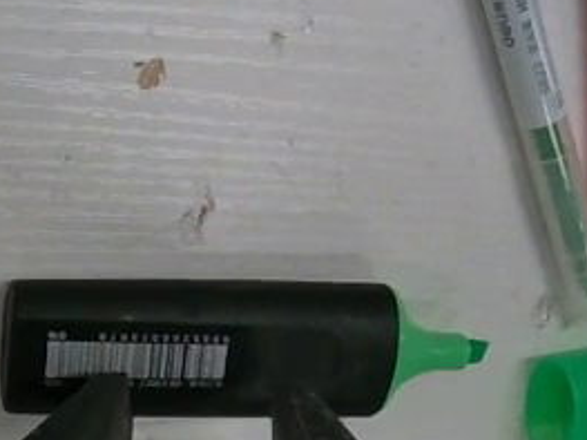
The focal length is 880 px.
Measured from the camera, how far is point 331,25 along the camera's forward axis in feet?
0.547

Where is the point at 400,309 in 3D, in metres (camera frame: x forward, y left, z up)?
(0.172, -0.021, -0.018)

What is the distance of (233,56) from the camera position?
0.159 metres

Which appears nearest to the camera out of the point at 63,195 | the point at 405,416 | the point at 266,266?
the point at 63,195

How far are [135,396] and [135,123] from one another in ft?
0.157

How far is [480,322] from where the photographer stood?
0.649 ft

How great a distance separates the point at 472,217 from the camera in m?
0.190

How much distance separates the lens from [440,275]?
0.624ft

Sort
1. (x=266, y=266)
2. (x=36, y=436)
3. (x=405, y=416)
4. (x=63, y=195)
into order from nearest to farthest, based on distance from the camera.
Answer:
(x=36, y=436) → (x=63, y=195) → (x=266, y=266) → (x=405, y=416)

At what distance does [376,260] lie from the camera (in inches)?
7.16

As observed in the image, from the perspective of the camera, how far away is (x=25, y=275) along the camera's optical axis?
14.9 cm

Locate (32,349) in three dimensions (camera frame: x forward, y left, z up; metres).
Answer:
(0.144, 0.044, -0.022)

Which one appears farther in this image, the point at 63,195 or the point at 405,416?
the point at 405,416

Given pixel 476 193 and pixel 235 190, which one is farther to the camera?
pixel 476 193

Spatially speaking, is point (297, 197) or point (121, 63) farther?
point (297, 197)

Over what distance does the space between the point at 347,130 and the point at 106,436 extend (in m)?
0.077

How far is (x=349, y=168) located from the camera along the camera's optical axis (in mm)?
175

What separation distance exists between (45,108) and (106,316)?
0.036 meters

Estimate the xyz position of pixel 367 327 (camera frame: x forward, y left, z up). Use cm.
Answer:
(16.5, -1.4, -2.0)

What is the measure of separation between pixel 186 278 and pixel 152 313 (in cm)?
1.4

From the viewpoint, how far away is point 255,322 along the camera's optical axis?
6.25 inches

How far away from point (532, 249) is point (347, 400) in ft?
0.199
